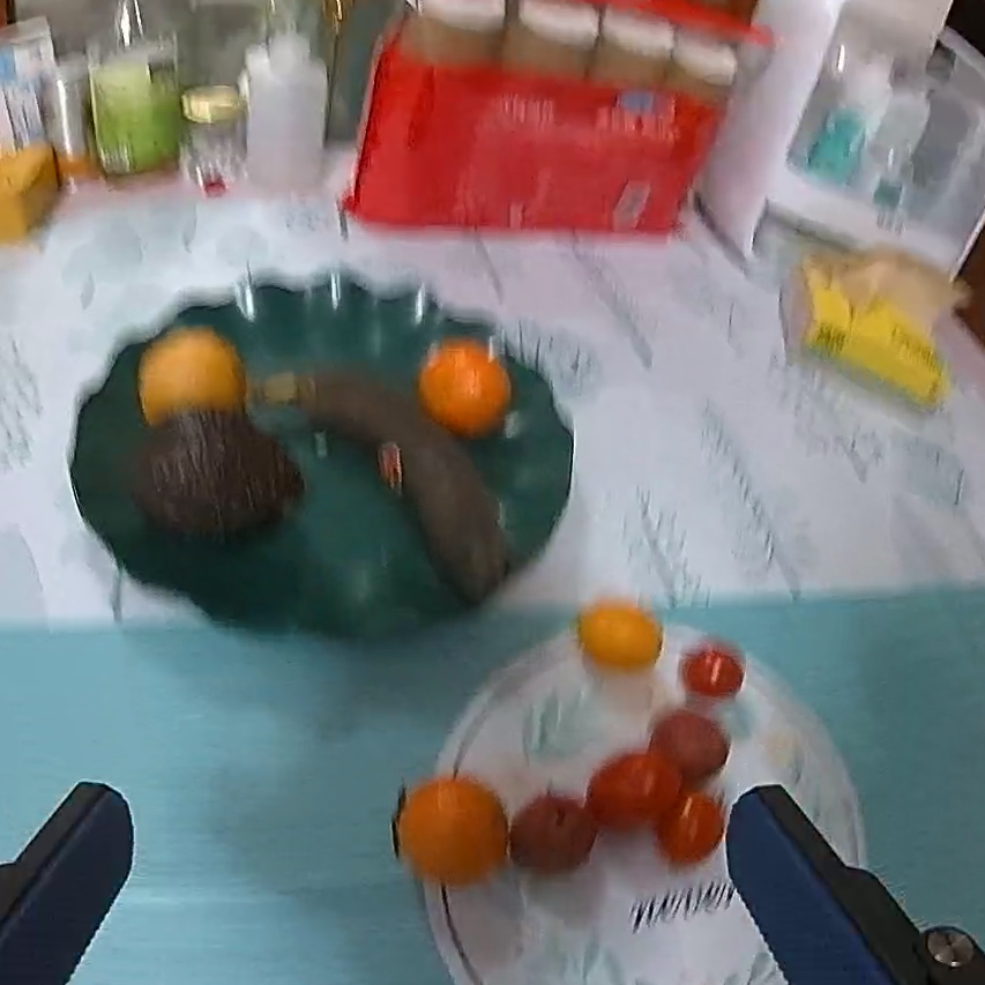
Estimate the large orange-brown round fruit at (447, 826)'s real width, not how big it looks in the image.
~3.7 centimetres
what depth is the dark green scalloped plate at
~30.4 centimetres
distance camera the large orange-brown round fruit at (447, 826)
~21.8 centimetres
